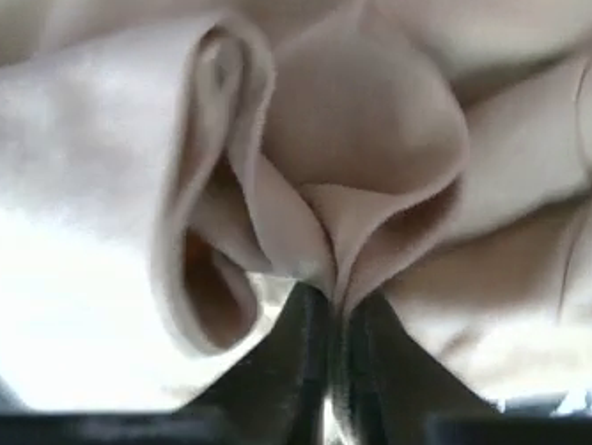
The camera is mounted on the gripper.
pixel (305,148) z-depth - 14.7 cm
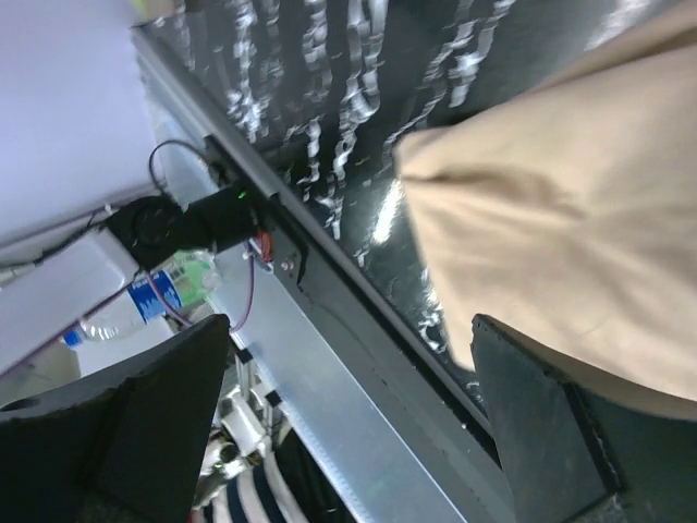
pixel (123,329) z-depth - 68.6 cm
